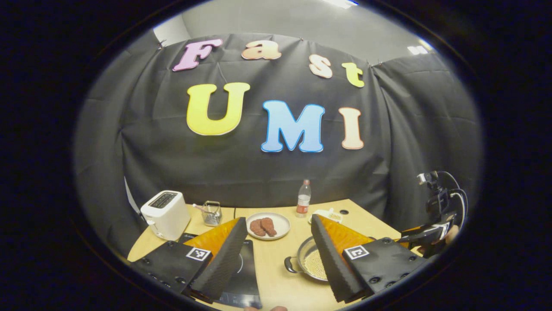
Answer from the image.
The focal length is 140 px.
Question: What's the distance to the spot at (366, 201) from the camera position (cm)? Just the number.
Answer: 89.2

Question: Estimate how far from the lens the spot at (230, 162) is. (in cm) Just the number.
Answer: 65.8

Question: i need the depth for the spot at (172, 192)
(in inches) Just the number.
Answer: 19.7

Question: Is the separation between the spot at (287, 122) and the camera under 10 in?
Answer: Nope

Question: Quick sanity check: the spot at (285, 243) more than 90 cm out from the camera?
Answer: Nope

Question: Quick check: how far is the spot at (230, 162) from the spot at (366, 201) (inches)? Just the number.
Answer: 41.9

